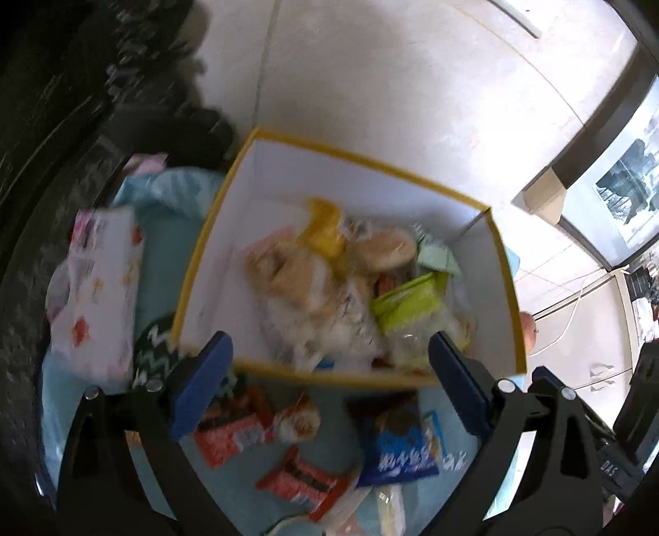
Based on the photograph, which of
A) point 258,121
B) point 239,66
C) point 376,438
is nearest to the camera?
point 376,438

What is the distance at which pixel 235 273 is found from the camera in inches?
10.83

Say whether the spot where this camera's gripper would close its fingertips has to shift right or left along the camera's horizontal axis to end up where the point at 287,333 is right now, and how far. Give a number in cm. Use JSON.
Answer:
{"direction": "left", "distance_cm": 3.4}

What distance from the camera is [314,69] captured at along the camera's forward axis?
24.6cm

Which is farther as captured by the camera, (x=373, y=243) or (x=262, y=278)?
(x=373, y=243)

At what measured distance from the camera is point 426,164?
0.355 m

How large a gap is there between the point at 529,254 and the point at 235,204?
68.2cm

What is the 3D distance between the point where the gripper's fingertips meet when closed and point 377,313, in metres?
0.149

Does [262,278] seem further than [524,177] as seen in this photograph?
No

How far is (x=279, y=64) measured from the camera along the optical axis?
0.788 ft

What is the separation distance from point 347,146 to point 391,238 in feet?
0.523

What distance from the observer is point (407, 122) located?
0.980 feet

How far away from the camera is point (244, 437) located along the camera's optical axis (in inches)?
7.28

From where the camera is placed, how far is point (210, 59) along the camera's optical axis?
22.5 centimetres

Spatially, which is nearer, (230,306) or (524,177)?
(230,306)

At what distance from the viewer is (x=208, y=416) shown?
0.614ft

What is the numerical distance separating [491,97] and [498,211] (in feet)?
0.809

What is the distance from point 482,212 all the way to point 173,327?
0.368m

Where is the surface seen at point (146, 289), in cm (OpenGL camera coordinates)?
(-20.3, -2.9, -23.0)

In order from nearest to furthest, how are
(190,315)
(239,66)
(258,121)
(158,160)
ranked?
(190,315)
(239,66)
(158,160)
(258,121)

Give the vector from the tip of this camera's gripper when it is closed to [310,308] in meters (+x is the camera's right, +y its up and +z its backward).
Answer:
(-0.015, -0.004, -0.083)

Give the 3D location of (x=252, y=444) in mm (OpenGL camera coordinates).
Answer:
(-71, -170, -186)

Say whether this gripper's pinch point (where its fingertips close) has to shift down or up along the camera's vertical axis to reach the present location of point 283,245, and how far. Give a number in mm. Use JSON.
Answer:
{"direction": "up", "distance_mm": 54}

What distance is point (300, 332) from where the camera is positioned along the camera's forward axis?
0.682 feet

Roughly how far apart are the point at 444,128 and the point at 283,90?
226 millimetres

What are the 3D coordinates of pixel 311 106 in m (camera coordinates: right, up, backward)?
(-0.022, 0.209, -0.294)
